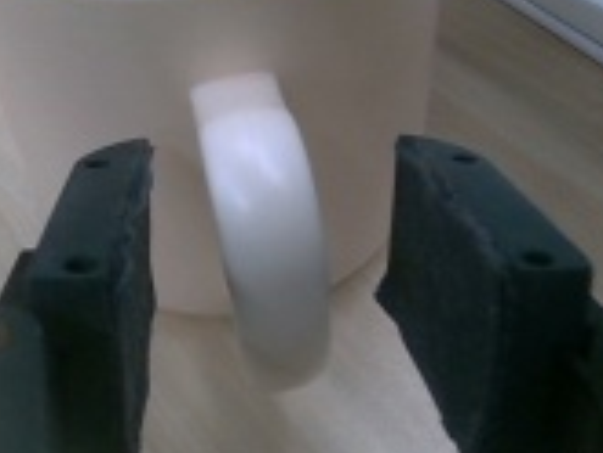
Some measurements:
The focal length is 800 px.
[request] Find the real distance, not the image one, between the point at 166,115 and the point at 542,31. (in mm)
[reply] 140 mm
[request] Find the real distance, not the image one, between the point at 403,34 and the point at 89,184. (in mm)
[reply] 47 mm
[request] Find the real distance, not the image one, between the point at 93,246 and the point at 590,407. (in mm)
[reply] 48 mm
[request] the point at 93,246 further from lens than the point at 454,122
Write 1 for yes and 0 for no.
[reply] 0
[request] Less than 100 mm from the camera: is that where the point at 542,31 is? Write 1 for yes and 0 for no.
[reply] 0
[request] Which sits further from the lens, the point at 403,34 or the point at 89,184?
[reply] the point at 403,34
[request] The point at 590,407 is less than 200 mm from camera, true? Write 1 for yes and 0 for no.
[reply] 1
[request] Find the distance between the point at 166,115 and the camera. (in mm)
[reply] 95 mm
